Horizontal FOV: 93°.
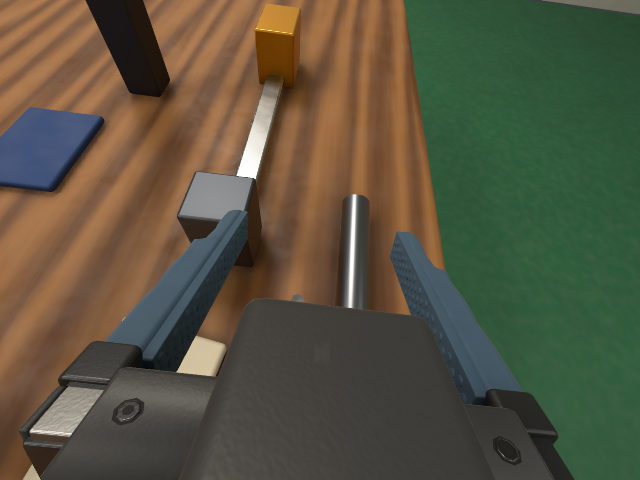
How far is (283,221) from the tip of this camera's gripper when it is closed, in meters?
0.162

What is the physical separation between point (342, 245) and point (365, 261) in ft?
0.090

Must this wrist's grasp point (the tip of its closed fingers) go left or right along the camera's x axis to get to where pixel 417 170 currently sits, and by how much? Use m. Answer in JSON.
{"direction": "right", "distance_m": 0.123}

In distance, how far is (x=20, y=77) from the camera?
0.413 meters

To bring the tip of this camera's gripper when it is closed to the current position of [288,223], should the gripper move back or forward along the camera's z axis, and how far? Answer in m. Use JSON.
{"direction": "forward", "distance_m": 0.155}

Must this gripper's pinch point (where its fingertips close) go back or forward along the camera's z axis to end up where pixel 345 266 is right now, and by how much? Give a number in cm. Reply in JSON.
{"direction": "forward", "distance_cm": 10.4}

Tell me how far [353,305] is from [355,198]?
11.5 cm

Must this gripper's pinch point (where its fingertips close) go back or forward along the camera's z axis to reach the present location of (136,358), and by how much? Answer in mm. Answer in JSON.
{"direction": "back", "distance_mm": 97}

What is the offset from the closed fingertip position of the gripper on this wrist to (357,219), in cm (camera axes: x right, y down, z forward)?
(3.6, -1.7, 12.9)

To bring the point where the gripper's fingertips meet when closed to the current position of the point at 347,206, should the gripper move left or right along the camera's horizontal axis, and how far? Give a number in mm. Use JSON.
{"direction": "right", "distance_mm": 28}

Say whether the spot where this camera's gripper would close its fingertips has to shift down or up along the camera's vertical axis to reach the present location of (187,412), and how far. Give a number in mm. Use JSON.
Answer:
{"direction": "down", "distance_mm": 33}

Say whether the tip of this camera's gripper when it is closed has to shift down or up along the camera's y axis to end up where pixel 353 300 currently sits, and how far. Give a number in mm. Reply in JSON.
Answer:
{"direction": "down", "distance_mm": 54}

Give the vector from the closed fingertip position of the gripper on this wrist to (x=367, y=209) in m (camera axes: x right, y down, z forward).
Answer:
(0.048, -0.028, 0.142)

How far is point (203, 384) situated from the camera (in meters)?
0.058

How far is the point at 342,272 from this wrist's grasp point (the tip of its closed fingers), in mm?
109

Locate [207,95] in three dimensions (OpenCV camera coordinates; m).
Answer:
(-0.159, -0.204, 0.427)

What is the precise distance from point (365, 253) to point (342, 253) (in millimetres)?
21

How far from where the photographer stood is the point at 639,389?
3.452 feet

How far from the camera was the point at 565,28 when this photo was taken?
2.614 metres

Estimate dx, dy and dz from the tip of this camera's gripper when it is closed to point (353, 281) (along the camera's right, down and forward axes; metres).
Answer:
(0.028, 0.039, 0.093)
